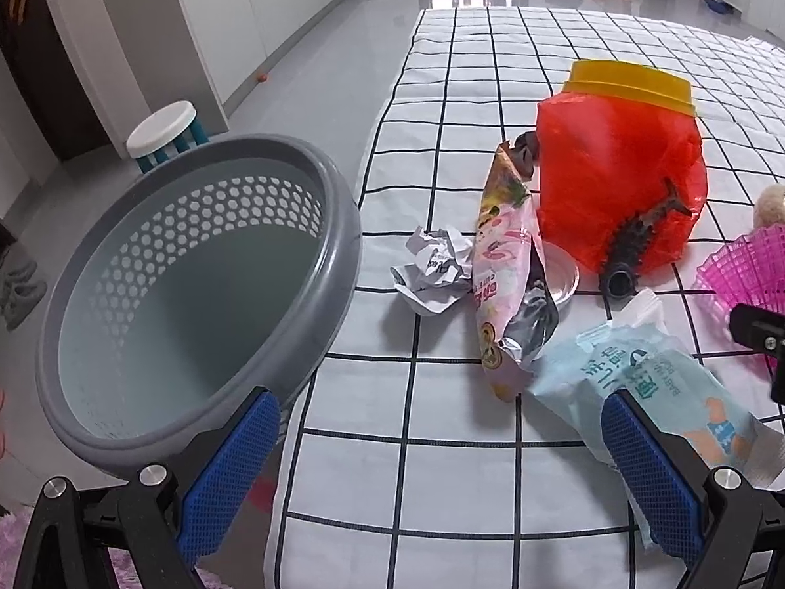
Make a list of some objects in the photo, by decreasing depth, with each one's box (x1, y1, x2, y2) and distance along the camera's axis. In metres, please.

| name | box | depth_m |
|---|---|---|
| white stool | [127, 100, 209, 173] | 0.933 |
| gray plastic basket | [36, 137, 360, 478] | 0.363 |
| crumpled white paper | [391, 227, 473, 316] | 0.186 |
| black toy | [599, 178, 692, 302] | 0.186 |
| red plastic bag | [536, 61, 708, 274] | 0.171 |
| pink snack bag | [472, 144, 559, 401] | 0.155 |

